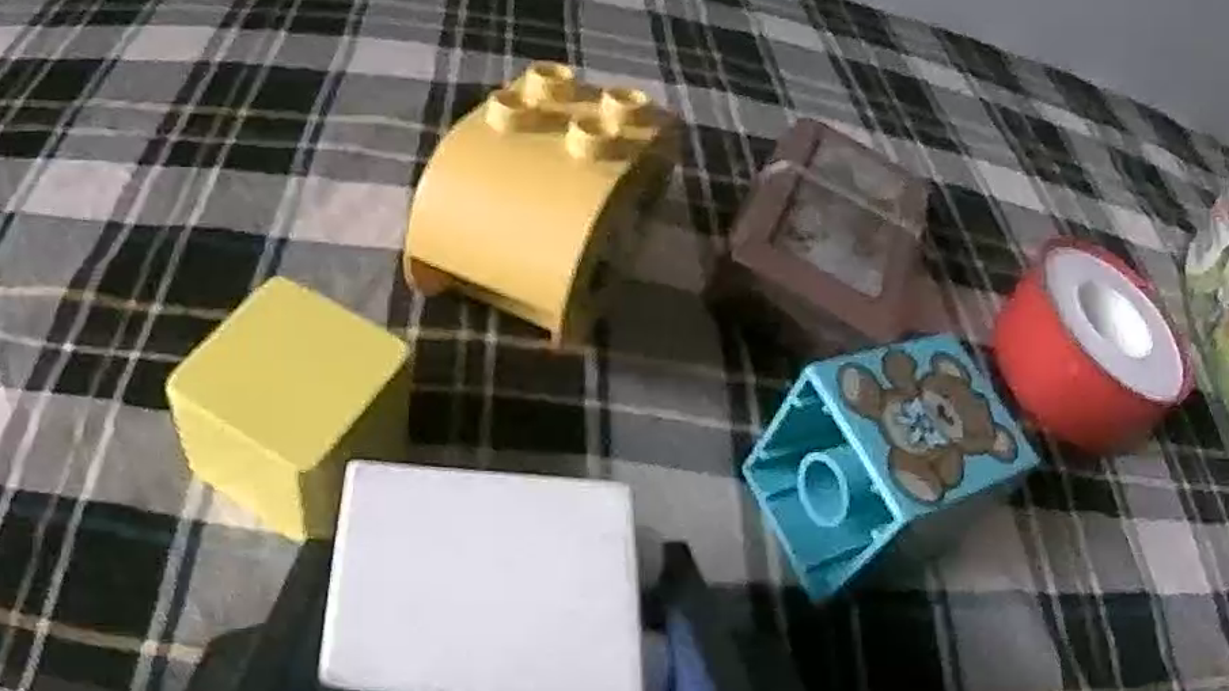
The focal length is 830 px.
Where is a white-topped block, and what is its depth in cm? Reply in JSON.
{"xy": [484, 595], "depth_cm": 9.8}
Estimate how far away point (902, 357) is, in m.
0.135
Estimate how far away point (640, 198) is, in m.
0.162
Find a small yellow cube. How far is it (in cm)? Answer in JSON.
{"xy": [295, 387], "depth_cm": 12.3}
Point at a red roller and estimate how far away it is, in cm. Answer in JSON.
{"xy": [1095, 363], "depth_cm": 15.6}
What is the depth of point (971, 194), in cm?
23.4
